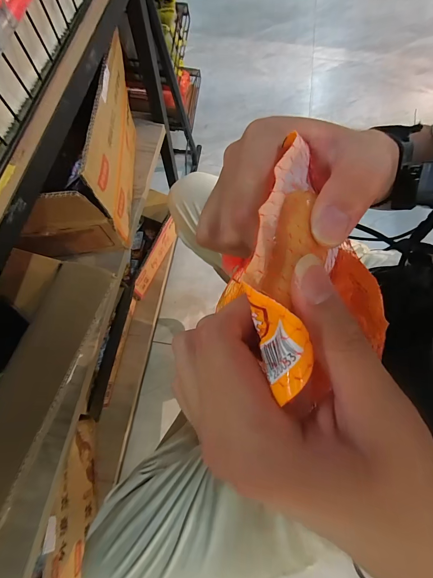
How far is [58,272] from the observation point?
1.504 ft

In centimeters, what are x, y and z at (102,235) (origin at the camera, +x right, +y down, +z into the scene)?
(-21.9, -10.5, 53.2)

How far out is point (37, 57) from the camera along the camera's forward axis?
0.290 metres

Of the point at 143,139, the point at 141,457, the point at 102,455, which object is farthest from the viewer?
the point at 141,457

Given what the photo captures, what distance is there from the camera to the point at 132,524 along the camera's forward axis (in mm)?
410

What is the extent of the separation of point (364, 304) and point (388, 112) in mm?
1657

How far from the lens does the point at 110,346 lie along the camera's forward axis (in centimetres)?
83.4

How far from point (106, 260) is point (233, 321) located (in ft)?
1.809

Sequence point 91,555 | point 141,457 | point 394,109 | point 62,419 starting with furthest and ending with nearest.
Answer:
point 394,109
point 141,457
point 62,419
point 91,555

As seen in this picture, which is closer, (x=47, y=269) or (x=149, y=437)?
(x=47, y=269)

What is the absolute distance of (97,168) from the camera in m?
0.421

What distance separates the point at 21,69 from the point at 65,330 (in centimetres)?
34.6

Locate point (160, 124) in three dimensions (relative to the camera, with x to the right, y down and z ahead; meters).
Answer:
(-0.145, -0.424, 0.704)

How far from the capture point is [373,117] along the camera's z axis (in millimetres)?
1351

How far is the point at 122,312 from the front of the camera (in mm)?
872

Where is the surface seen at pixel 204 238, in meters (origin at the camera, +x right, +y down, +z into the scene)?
(-0.008, -0.030, 0.164)

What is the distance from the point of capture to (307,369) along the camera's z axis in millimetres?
96

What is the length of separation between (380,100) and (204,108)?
2.860 ft

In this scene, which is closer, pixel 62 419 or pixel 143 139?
pixel 62 419

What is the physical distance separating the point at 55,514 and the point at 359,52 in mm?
2209

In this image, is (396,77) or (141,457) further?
(396,77)

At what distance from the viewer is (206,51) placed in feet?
4.828

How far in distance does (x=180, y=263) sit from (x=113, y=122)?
25.63 inches
